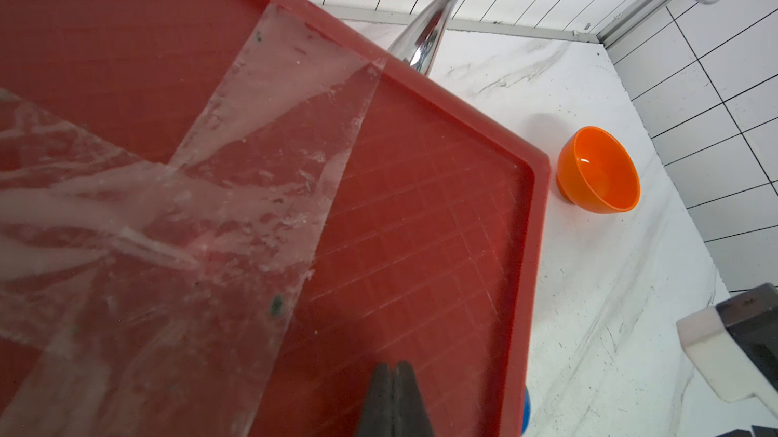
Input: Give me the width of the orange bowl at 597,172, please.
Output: The orange bowl at 597,172: about 10.9 cm.
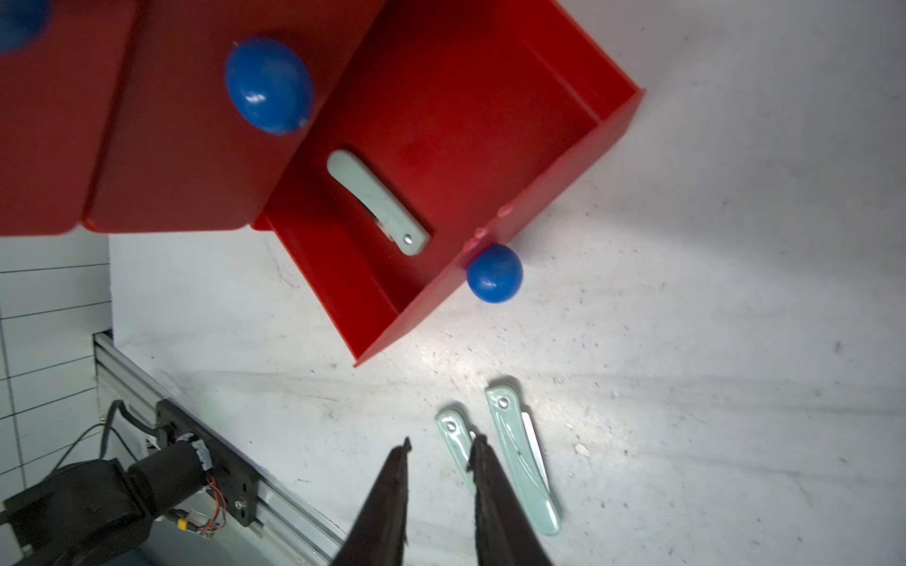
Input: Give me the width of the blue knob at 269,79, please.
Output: The blue knob at 269,79: about 2.9 cm.
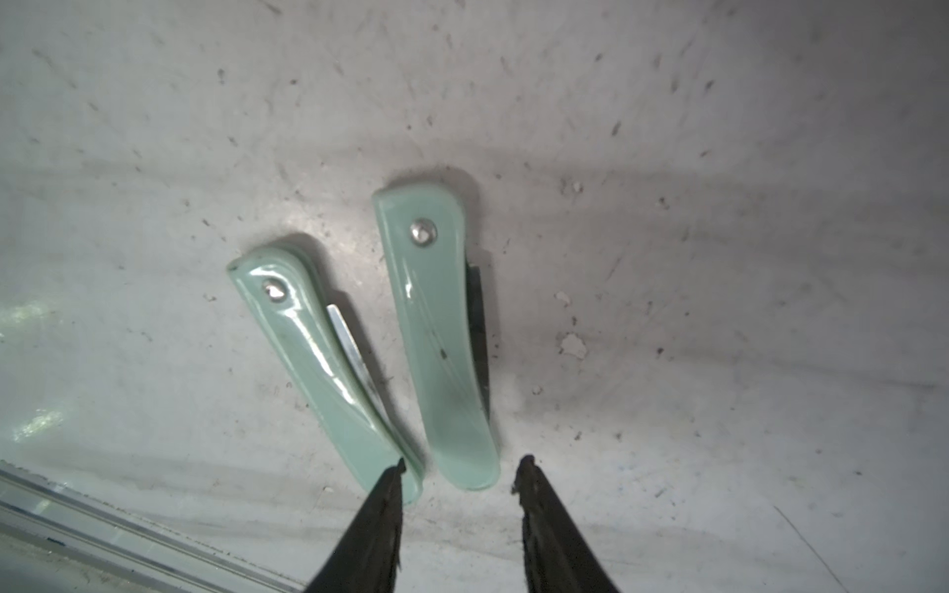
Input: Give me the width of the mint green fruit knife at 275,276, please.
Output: The mint green fruit knife at 275,276: about 2.1 cm.
